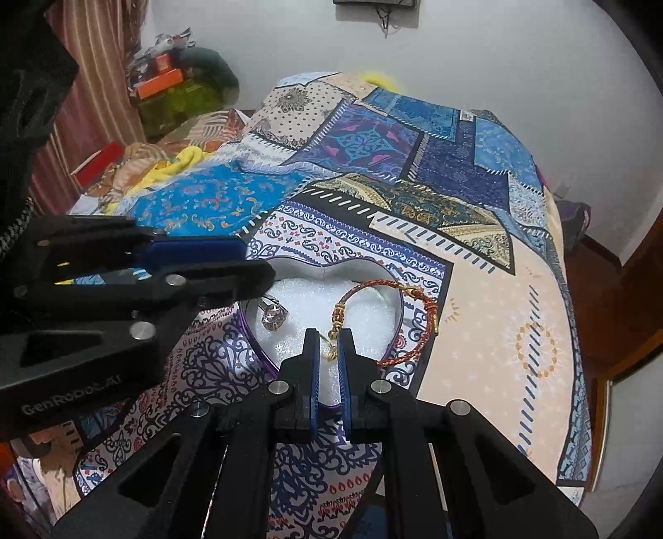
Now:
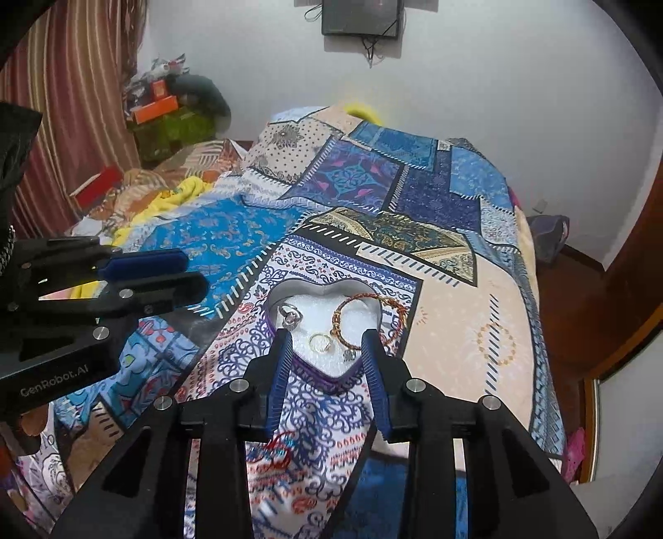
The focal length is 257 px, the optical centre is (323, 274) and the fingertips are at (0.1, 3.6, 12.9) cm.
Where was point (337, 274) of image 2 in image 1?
[344, 251]
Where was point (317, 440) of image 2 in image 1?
[303, 481]
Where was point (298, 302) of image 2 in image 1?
[288, 289]
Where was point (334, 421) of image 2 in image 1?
[328, 457]
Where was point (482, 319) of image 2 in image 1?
[522, 318]
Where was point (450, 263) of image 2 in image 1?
[484, 244]
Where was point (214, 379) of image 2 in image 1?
[176, 388]
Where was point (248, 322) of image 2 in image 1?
[223, 314]
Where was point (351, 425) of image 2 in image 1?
[350, 463]
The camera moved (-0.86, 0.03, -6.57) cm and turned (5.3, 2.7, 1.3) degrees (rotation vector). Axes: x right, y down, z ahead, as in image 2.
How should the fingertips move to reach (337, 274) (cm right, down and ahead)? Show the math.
Match in image 1: (344, 251)
Lens distortion: small
Without the rotation = (344, 251) rotated by (-5.3, -2.7, -1.3) degrees = (332, 275)
Disparity in x = 332 − 337 = -5 px, too small to triangulate
Depth by eye ≈ 28.1 cm
Right of the camera = (x − centre x) × depth / focal length = (337 − 323) × 28.1 / 257 = 1.5 cm
Down from the camera = (y − centre y) × depth / focal length = (274 − 274) × 28.1 / 257 = 0.0 cm
From the fingertips = (right, down, depth) − fingertips = (1.5, 0.0, 28.1) − (0.1, 3.6, 12.9) = (1.4, -3.6, 15.2) cm
Between the fingers? no
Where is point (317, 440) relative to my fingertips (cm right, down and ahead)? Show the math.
Match in image 1: (303, 481)
Lens distortion: too large to triangulate
Depth by eye ≈ 16.0 cm
Right of the camera ≈ -0.4 cm
Down from the camera ≈ 12.2 cm
From the fingertips = (right, down, depth) − fingertips = (-0.4, 12.2, 16.0) − (0.1, 3.6, 12.9) = (-0.5, 8.6, 3.1) cm
Between the fingers? no
